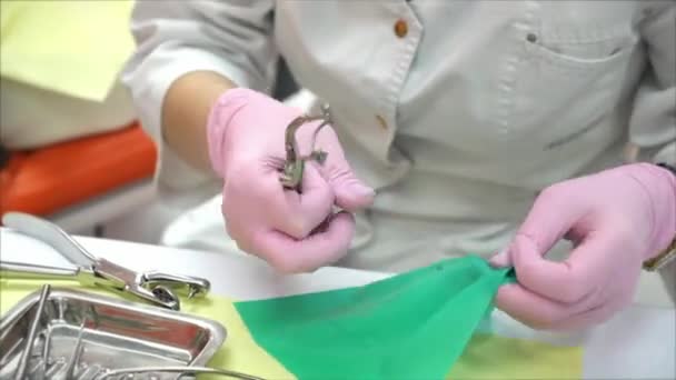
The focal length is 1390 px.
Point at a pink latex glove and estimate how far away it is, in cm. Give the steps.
Position in the image: (265, 195)
Edge pixels: (222, 95), (331, 261)
Span in the image = √((331 - 222)² + (261 - 95)²) = 199 px
Real span ≈ 13.5 cm
Distance from the camera = focal length · real span / span in the image = 1390 · 13.5 / 199 = 94.3 cm
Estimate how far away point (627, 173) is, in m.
0.990
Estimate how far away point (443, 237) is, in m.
1.136
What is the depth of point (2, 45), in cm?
134.6
